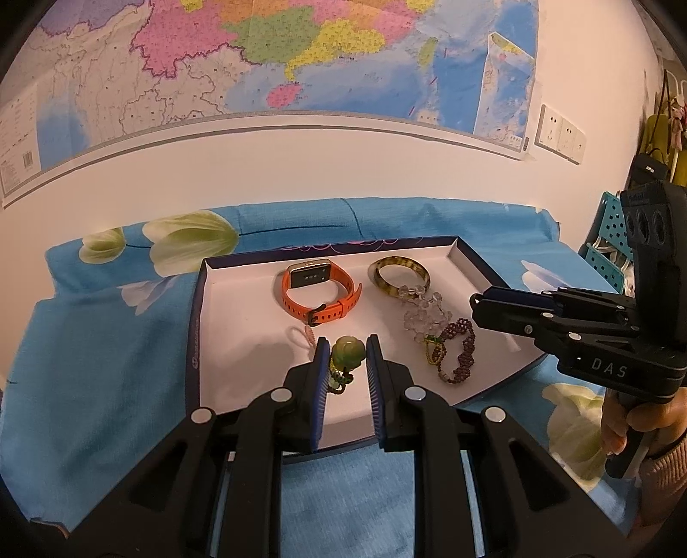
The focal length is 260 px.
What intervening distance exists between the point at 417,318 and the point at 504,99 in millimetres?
378

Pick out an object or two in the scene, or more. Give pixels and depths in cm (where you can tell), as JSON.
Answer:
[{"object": "mottled bangle", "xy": [399, 275]}, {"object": "green pendant", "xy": [348, 352], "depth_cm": 12.0}, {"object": "map", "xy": [258, 56]}, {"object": "blue pegboard", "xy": [608, 236]}, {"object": "orange watch", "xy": [320, 296]}, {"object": "purple bead bracelet", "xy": [457, 350]}]

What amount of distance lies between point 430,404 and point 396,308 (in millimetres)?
173

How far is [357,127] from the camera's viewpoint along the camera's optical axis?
28.1cm

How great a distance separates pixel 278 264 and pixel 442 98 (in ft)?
0.98

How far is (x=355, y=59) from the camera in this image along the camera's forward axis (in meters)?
0.22

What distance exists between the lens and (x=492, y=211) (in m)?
0.41

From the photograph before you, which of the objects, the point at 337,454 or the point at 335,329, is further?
the point at 335,329

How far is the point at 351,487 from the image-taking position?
12.2 cm

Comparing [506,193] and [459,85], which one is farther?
[506,193]

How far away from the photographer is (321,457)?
0.13 meters

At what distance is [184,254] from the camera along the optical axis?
0.28 metres

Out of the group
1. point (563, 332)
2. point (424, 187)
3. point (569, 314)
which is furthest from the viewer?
point (424, 187)

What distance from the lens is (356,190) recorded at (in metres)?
0.33

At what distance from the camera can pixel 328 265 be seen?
0.25 metres

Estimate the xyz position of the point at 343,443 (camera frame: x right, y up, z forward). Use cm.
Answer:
(-0.1, -9.0, 12.2)

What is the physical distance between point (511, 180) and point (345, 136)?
332mm

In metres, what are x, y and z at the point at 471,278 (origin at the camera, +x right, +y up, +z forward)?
(0.151, -0.002, 0.293)
